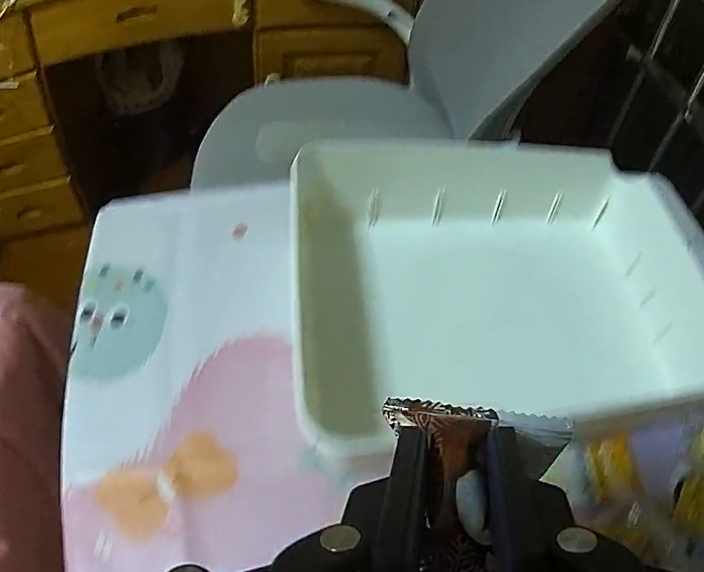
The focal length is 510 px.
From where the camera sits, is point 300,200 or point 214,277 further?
point 214,277

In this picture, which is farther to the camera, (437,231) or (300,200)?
(437,231)

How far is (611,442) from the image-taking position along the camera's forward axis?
1.040 feet

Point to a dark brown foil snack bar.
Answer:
[448,548]

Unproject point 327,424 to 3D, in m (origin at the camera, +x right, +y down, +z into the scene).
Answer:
(-0.019, 0.095, 0.342)

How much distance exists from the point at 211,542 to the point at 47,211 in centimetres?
121.6

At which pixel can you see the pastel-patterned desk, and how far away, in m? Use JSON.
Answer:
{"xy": [165, 335], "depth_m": 0.387}

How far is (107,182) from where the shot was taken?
1.33 metres

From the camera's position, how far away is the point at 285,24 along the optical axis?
94.4 cm

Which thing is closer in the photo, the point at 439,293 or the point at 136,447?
the point at 136,447

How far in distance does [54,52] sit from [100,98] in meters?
0.40

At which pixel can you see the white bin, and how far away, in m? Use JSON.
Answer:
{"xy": [337, 294], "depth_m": 0.412}

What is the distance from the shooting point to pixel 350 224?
17.88 inches

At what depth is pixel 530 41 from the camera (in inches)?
20.74

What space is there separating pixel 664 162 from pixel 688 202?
0.08 m

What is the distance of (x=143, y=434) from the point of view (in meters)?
0.34

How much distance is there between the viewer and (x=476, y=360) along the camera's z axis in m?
0.38

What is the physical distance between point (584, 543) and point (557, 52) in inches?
21.49

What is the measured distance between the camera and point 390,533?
8.1cm

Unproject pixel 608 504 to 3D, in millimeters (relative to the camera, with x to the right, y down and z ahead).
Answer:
(171, 150, 290)
